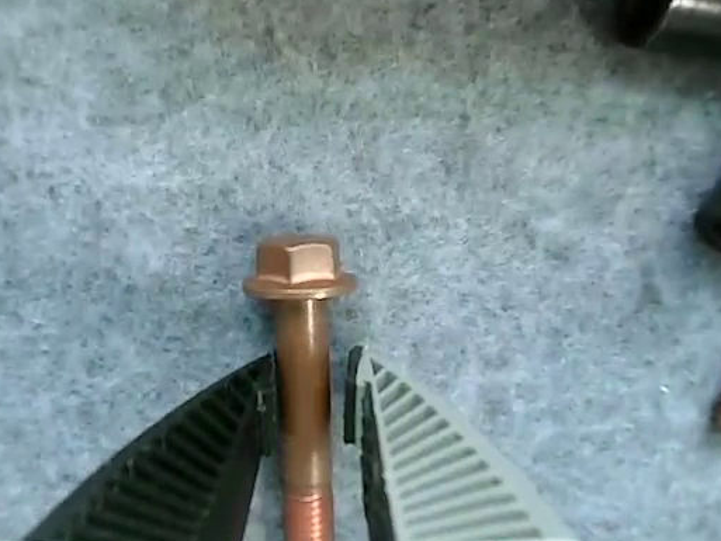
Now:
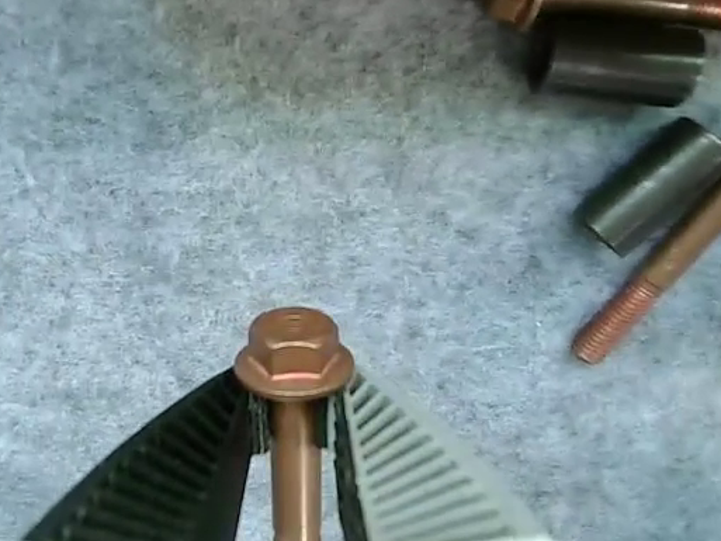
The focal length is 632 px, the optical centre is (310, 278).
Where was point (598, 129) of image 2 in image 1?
[707, 110]
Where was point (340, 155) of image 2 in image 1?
[385, 140]
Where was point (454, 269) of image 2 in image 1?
[545, 306]
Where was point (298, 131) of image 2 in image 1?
[327, 106]
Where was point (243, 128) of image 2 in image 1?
[252, 100]
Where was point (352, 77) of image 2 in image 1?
[399, 34]
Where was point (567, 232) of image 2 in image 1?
[685, 251]
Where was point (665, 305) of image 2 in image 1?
out of view
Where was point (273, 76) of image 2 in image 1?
[294, 28]
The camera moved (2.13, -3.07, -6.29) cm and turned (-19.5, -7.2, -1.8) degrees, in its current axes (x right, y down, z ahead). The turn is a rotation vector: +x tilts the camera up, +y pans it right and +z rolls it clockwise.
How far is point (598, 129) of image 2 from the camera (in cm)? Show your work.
Match in image 1: (707, 110)
Lens distortion: small
With the camera's turn undone = (707, 110) rotated by (19.5, 7.2, 1.8) degrees = (927, -171)
Disparity in x = 927 - 598 = 329 px
Pixels from centre = 927 - 310 = 617 px
Depth = (focal length · move right - pixels from centre · move ahead) / disparity = (632 · 2.13 - 617 · (-6.29)) / 329 = (1346.16 - (-3880.93)) / 329 = 5227.09 / 329 = 15.9 cm
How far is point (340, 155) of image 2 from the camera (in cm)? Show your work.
Match in image 1: (385, 140)
Lens distortion: small
With the camera's turn undone = (385, 140) rotated by (19.5, 7.2, 1.8) degrees = (495, -117)
Disparity in y = -117 - 155 = -272 px
Pixels from centre = -117 - 278 = -395 px
Depth = (focal length · move down - pixels from centre · move ahead) / disparity = (632 · (-3.07) - (-395) · (-6.29)) / (-272) = (-1940.24 - 2484.55) / (-272) = -4424.79 / (-272) = 16.3 cm
